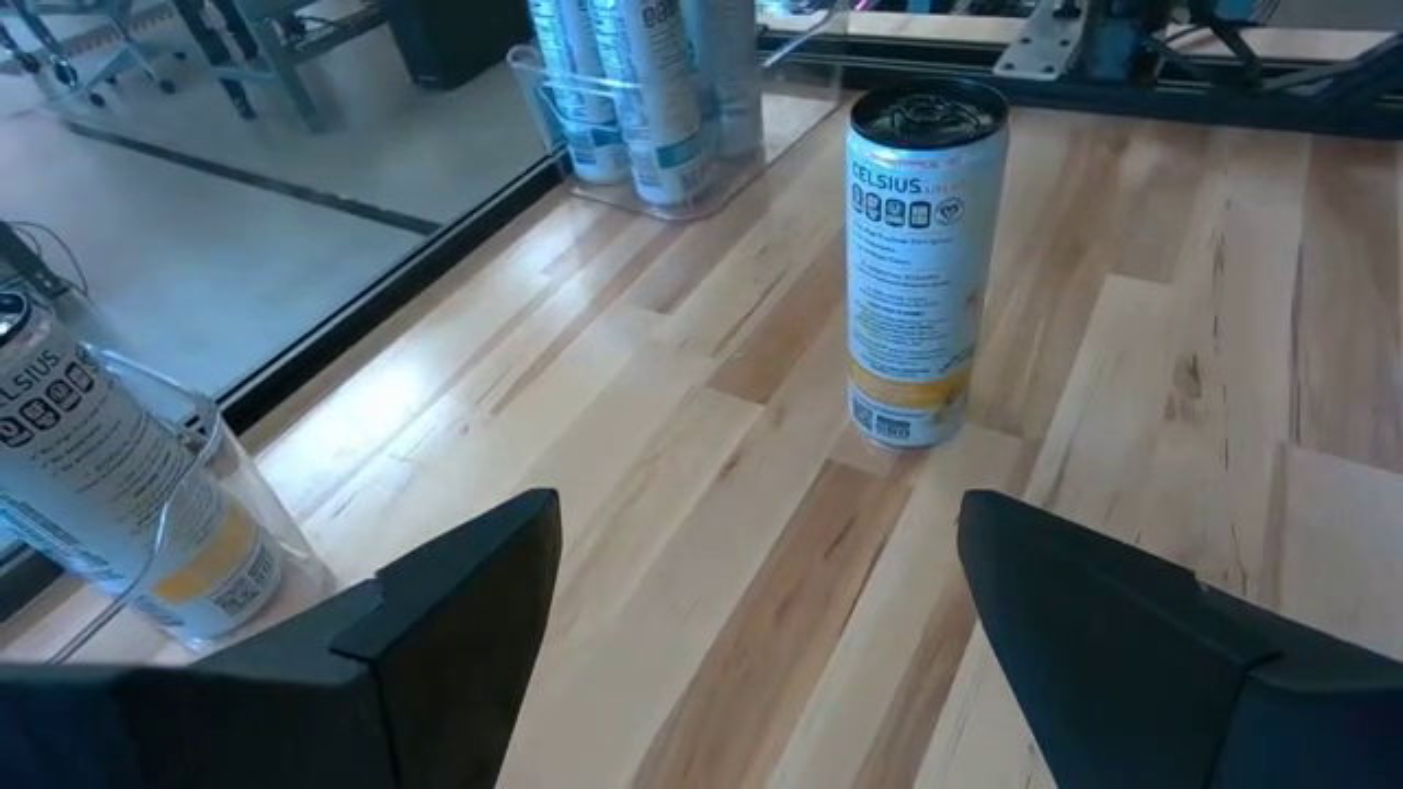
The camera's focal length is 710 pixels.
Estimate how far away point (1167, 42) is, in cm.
53.6
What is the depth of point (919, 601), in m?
0.286
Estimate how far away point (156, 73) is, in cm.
385.3
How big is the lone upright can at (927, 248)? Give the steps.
Actual span ≈ 15.7 cm
Edges: (927, 79), (927, 446)
Span in pixels = 446 - 79 = 367 px
